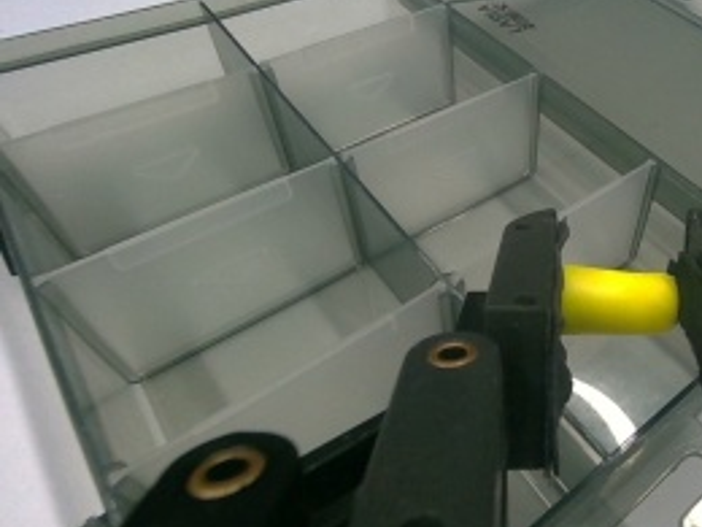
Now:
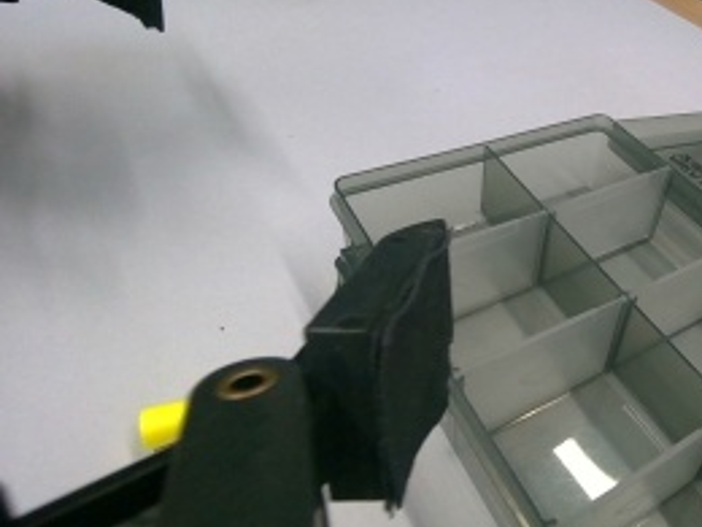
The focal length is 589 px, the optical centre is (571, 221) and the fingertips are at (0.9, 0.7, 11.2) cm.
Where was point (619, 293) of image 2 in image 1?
[329, 155]
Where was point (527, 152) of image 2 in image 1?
[268, 11]
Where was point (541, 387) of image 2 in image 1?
[261, 290]
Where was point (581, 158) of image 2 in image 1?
[352, 16]
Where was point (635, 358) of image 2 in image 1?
[399, 247]
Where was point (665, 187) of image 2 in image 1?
[447, 34]
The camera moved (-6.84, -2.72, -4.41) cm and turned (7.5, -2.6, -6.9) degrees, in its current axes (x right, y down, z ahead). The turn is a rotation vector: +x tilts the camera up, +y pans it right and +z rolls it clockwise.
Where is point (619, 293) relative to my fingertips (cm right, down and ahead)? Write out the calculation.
In image 1: (329, 155)
Lens distortion: small
Corrected for the turn = (329, 155) rotated by (-7.5, 2.6, 6.9) degrees = (366, 206)
Parallax in x = 366 − 619 = -253 px
Pixels from centre = 366 − 571 = -205 px
Depth = (focal length × move right − pixels from centre × move ahead) ÷ parallax = (589 × (-6.84) − (-205) × (-4.41)) ÷ (-253) = (-4028.76 − 904.05) ÷ (-253) = -4932.81 ÷ (-253) = 19.5 cm
Right of the camera = (x − centre x) × depth ÷ focal length = (619 − 571) × 19.5 ÷ 589 = 1.6 cm
Down from the camera = (y − centre y) × depth ÷ focal length = (293 − 221) × 19.5 ÷ 589 = 2.4 cm
From the fingertips = (right, down, depth) − fingertips = (1.6, 2.4, 19.5) − (0.9, 0.7, 11.2) = (0.7, 1.7, 8.3) cm
Between the fingers? no
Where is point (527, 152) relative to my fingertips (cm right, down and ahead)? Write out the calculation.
In image 1: (268, 11)
Lens distortion: small
Corrected for the turn = (268, 11) rotated by (-7.5, 2.6, 6.9) degrees = (333, 67)
Parallax in x = 333 − 527 = -194 px
Pixels from centre = 333 − 571 = -238 px
Depth = (focal length × move right − pixels from centre × move ahead) ÷ parallax = (589 × (-6.84) − (-238) × (-4.41)) ÷ (-194) = (-4028.76 − 1049.58) ÷ (-194) = -5078.34 ÷ (-194) = 26.2 cm
Right of the camera = (x − centre x) × depth ÷ focal length = (527 − 571) × 26.2 ÷ 589 = -2.0 cm
Down from the camera = (y − centre y) × depth ÷ focal length = (152 − 221) × 26.2 ÷ 589 = -3.1 cm
From the fingertips = (right, down, depth) − fingertips = (-2.0, -3.1, 26.2) − (0.9, 0.7, 11.2) = (-2.9, -3.8, 15.0) cm
Between the fingers? no
